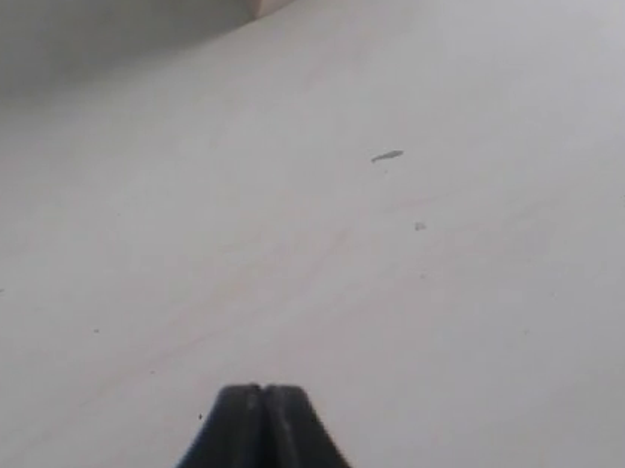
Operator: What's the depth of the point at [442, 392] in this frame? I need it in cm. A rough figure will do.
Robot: 30 cm
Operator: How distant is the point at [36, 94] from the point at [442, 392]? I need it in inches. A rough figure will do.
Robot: 8 in
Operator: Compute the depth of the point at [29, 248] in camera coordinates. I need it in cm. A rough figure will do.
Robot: 28 cm
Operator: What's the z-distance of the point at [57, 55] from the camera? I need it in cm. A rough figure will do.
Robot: 29 cm
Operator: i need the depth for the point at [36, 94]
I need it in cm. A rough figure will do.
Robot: 28 cm
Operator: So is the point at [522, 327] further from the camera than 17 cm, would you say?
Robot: Yes
